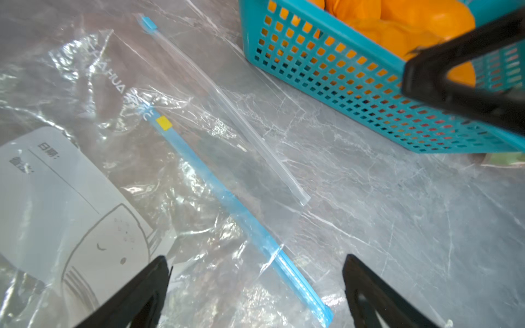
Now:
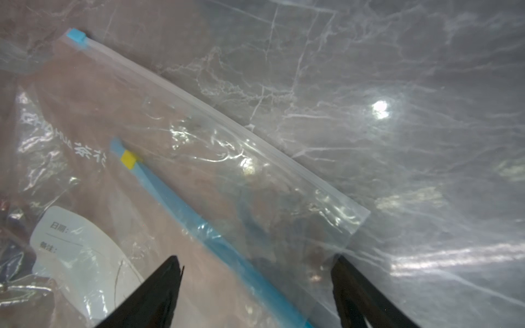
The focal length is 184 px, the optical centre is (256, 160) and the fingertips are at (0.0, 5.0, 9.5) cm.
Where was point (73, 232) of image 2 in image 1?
[64, 163]
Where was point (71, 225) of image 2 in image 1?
[64, 155]
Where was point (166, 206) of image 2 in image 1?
[188, 167]
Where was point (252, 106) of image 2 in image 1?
[265, 130]
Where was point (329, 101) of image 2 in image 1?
[299, 143]
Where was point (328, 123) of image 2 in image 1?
[297, 151]
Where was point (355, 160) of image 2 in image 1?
[306, 170]
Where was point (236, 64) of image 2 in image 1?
[262, 107]
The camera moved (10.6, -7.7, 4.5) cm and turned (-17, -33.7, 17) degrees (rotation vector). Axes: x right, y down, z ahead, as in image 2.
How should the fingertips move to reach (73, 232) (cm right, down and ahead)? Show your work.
In image 1: (64, 163)
Lens distortion: small
With the camera's turn undone = (64, 163) rotated by (17, 33.7, -17) degrees = (213, 141)
Parallax in x = 213 - 73 = 140 px
Pixels from centre = 213 - 256 = -43 px
Depth = (focal length * move right - pixels from centre * move ahead) / parallax = (184 * 10.6 - (-43) * 4.5) / 140 = (1950.4 - (-193.5)) / 140 = 2143.9 / 140 = 15.3 cm
Right of the camera ≈ -15.3 cm
Down from the camera ≈ 5.6 cm
Offset = (right, down, depth) - fingertips = (-15.3, 5.6, 15.3) - (0.0, 5.0, 9.5) = (-15.3, 0.6, 5.8) cm
Would the fingertips close on that exact spot? no
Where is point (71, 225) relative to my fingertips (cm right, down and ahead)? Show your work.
In image 1: (64, 155)
Lens distortion: small
With the camera's turn undone = (64, 155) rotated by (17, 33.7, -17) degrees = (211, 136)
Parallax in x = 211 - 71 = 140 px
Pixels from centre = 211 - 256 = -45 px
Depth = (focal length * move right - pixels from centre * move ahead) / parallax = (184 * 10.6 - (-45) * 4.5) / 140 = (1950.4 - (-202.5)) / 140 = 2152.9 / 140 = 15.4 cm
Right of the camera ≈ -15.5 cm
Down from the camera ≈ 5.1 cm
Offset = (right, down, depth) - fingertips = (-15.5, 5.1, 15.4) - (0.0, 5.0, 9.5) = (-15.5, 0.1, 5.9) cm
Would the fingertips close on that exact spot? no
